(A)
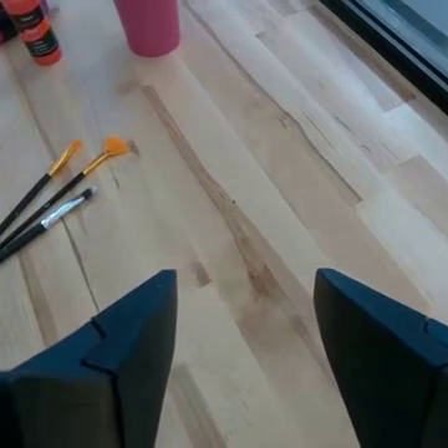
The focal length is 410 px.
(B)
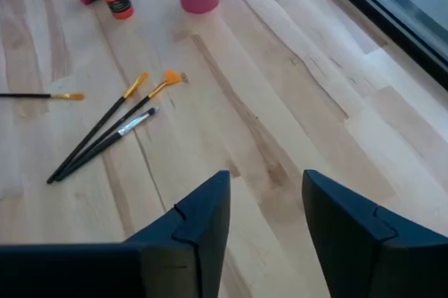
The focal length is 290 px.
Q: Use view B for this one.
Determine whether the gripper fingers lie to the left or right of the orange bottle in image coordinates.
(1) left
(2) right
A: 2
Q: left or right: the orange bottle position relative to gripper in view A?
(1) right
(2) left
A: 2
